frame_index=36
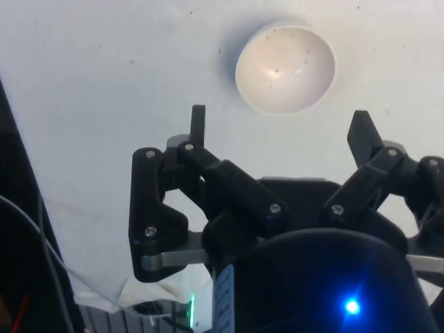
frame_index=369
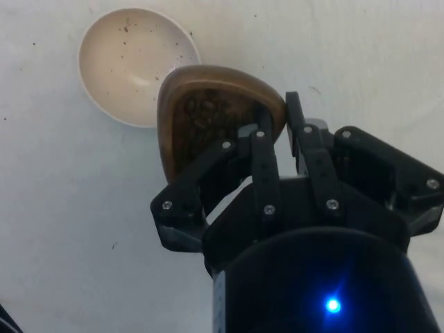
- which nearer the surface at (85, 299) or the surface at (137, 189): the surface at (137, 189)
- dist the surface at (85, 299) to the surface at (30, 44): 407 mm
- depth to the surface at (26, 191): 561 mm
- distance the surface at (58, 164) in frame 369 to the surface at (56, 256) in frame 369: 164 mm
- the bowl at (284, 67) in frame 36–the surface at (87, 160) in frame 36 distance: 347 mm
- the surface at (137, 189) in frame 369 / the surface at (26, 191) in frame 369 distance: 148 mm
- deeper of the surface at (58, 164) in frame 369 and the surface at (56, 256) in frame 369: the surface at (56, 256) in frame 369
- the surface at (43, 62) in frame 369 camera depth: 463 mm
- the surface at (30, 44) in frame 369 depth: 452 mm
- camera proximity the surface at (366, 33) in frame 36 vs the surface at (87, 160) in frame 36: the surface at (366, 33) in frame 36
